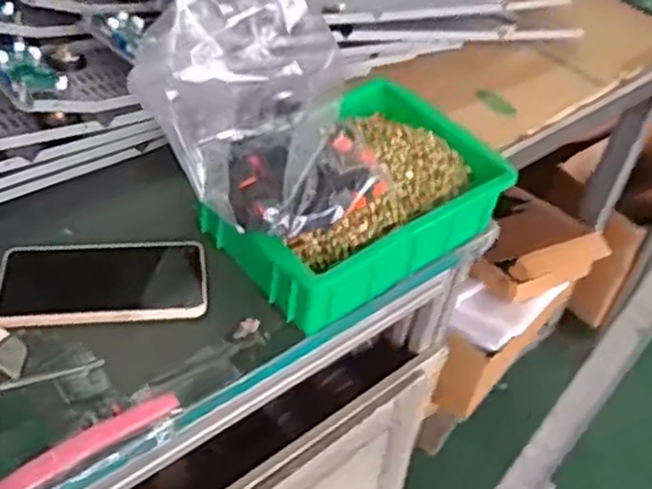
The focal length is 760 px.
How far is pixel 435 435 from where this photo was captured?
123.9 cm

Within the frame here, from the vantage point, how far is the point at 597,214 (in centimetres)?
123.0

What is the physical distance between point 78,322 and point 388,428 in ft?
1.164

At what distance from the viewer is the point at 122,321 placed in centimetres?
58.5

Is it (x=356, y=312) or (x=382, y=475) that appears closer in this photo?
(x=356, y=312)

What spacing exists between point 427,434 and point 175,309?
74.2cm

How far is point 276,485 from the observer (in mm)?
686

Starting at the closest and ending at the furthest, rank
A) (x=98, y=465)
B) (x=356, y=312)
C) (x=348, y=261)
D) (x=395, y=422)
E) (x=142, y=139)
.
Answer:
(x=98, y=465) < (x=348, y=261) < (x=356, y=312) < (x=142, y=139) < (x=395, y=422)

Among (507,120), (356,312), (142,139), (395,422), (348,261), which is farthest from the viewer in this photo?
(507,120)

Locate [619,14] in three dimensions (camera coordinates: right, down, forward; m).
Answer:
(0.446, -0.350, 1.139)

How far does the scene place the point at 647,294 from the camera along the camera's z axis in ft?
2.878

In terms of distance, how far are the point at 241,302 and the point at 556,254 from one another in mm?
622

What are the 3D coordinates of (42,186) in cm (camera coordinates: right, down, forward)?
(-25.2, -5.2, 66.8)

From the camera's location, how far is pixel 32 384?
1.732 ft

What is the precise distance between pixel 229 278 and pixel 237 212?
87mm

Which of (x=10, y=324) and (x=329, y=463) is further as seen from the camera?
(x=329, y=463)

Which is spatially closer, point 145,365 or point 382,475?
point 145,365

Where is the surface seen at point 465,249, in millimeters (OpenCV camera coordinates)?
(127, 3, 701)

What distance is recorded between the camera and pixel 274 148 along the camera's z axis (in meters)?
0.600

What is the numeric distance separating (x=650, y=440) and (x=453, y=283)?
0.969 metres

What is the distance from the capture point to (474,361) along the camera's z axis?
1.084 metres

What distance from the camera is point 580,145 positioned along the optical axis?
145.0 cm

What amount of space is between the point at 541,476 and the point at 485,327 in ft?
0.665
